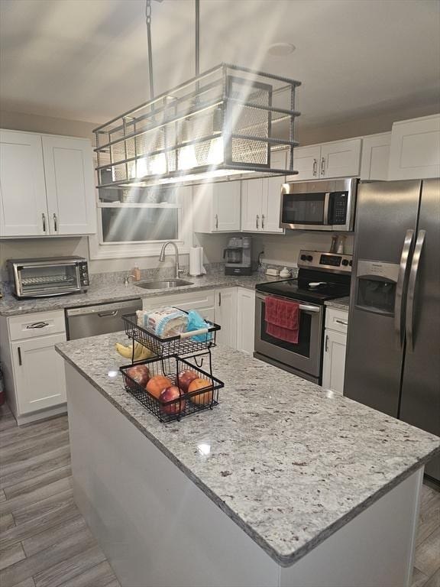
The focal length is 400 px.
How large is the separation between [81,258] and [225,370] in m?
2.13

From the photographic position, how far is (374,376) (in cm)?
278

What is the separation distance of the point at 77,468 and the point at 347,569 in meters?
1.61

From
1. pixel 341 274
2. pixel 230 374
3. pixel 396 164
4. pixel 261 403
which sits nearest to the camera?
pixel 261 403

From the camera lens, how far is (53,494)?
243 centimetres

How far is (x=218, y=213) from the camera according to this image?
171 inches

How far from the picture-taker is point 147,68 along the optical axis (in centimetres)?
240

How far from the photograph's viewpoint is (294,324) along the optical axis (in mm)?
3453

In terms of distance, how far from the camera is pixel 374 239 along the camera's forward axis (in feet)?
8.69

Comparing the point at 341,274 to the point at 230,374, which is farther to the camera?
the point at 341,274

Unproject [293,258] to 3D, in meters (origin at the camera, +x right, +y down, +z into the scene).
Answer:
(0.80, -0.38, 4.38)

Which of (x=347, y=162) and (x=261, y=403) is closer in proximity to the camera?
(x=261, y=403)

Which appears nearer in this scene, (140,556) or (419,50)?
(140,556)

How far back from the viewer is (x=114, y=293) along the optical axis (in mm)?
3553

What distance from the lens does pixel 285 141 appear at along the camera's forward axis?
4.46 feet

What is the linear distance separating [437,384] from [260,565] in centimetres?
188

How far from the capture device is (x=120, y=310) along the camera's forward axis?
11.3 feet

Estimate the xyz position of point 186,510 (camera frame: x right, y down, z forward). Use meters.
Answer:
(-0.11, 0.70, 1.29)

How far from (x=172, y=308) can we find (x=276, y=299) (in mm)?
2025

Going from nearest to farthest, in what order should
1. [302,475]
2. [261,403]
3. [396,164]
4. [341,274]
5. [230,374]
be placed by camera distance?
1. [302,475]
2. [261,403]
3. [230,374]
4. [396,164]
5. [341,274]

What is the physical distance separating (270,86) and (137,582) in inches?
78.7

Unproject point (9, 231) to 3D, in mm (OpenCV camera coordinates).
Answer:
(-1667, -493, 3193)

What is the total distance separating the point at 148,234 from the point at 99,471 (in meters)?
2.83
